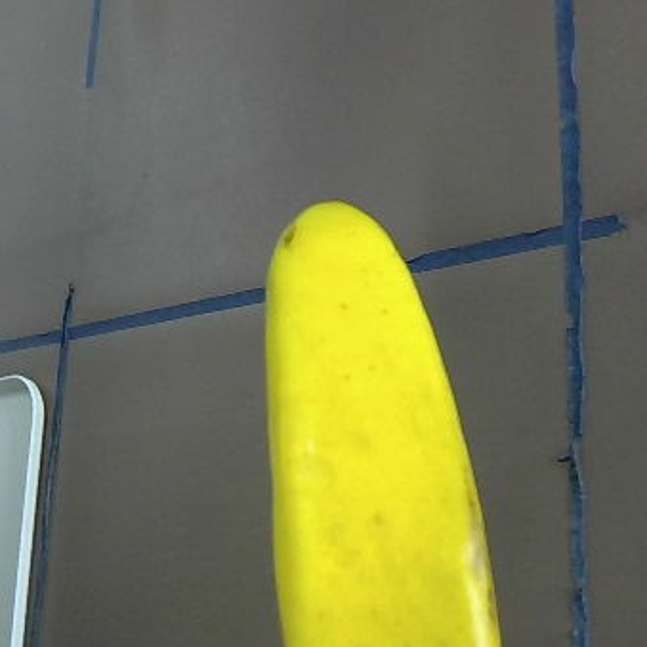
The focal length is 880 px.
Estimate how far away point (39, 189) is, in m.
0.734
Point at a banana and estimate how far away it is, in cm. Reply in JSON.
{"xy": [384, 573], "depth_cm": 13.3}
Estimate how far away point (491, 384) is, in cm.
44.9
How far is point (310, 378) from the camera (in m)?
0.149
